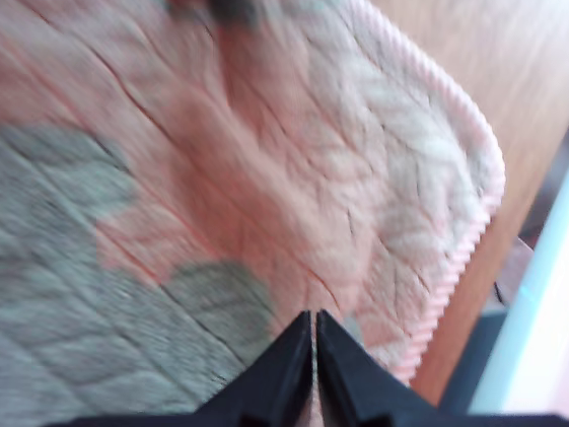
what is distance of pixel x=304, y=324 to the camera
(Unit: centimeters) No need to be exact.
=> Around 12cm
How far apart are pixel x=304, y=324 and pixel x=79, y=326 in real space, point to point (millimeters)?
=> Around 77mm
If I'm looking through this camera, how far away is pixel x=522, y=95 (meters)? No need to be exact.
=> Around 0.26m
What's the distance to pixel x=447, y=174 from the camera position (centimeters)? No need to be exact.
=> Around 22cm
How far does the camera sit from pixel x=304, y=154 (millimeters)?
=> Around 195mm
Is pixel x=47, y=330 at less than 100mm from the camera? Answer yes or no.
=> No
